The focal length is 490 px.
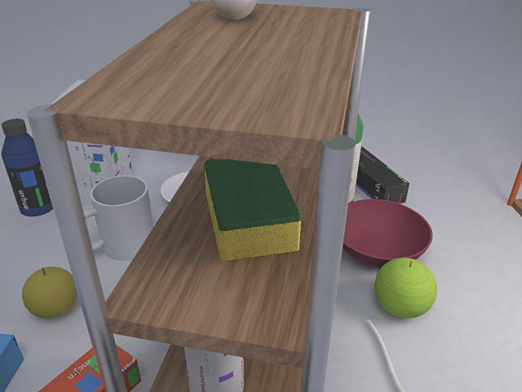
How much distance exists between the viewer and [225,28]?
39.8 centimetres

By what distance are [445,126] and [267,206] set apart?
730mm

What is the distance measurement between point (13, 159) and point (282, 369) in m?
0.473

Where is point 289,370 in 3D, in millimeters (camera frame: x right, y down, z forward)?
(30, 179, 504)

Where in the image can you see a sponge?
[250,209]

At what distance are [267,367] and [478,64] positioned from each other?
1140mm

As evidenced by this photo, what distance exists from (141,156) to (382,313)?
52.5 cm

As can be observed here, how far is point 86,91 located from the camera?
0.947 feet

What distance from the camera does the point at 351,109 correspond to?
50.1 centimetres

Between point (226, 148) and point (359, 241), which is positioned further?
point (359, 241)

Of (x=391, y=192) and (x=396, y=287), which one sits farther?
(x=391, y=192)

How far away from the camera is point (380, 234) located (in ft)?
2.326

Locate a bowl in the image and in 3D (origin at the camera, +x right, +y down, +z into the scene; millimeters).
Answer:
[384, 232], at (179, 53, 711)

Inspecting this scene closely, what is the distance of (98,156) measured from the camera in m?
0.720

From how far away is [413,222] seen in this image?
0.693 meters

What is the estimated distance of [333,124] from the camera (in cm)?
25.4

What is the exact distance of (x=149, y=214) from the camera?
2.170ft

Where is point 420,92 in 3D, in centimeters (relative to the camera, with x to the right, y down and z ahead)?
(37.7, -24.4, 116.1)

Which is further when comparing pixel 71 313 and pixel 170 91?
pixel 71 313
